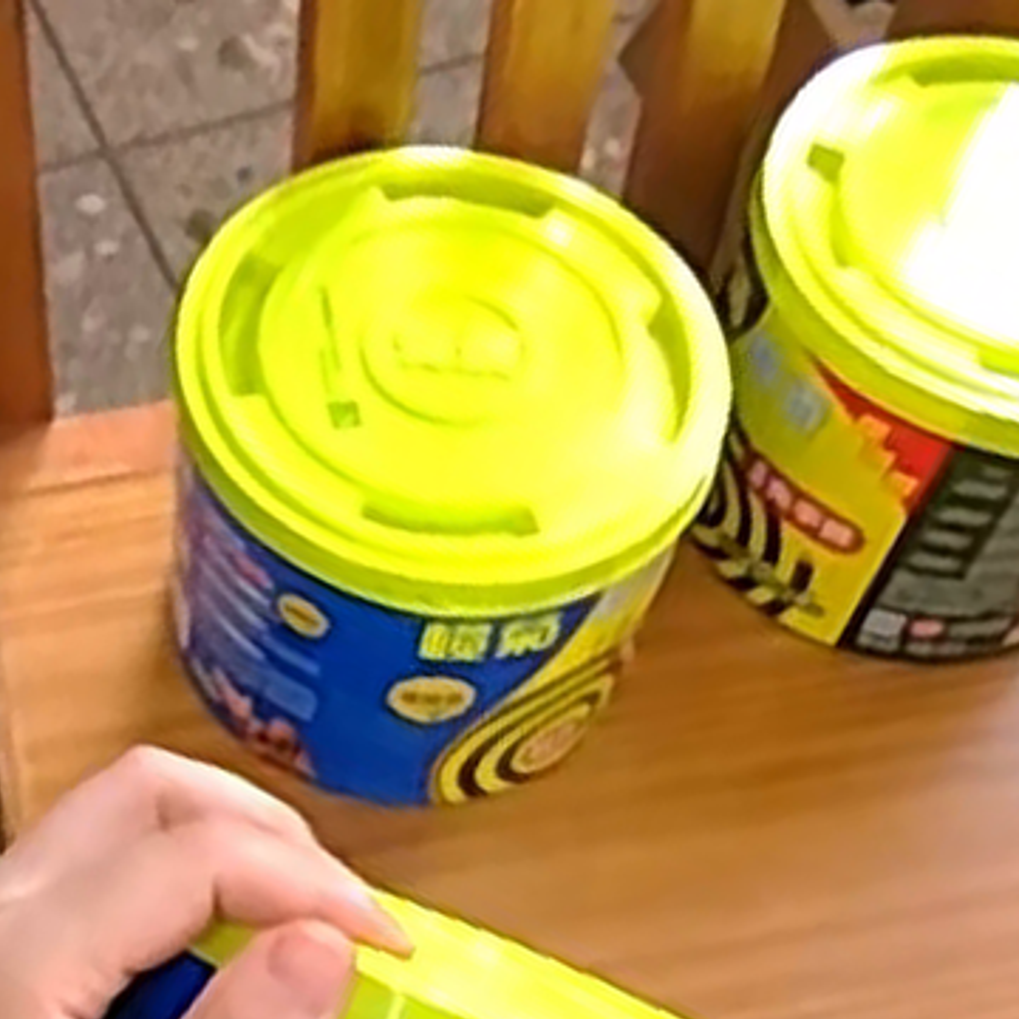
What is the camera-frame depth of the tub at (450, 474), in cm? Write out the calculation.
Opposite edges: (442, 145), (442, 806)
Real size across the view ≈ 17.8 cm
Size in pixels = 806 − 145 = 661 px
Focal length ≈ 2040 px
Distance = focal length × real size / size in pixels = 2040 × 17.8 / 661 = 54.9 cm
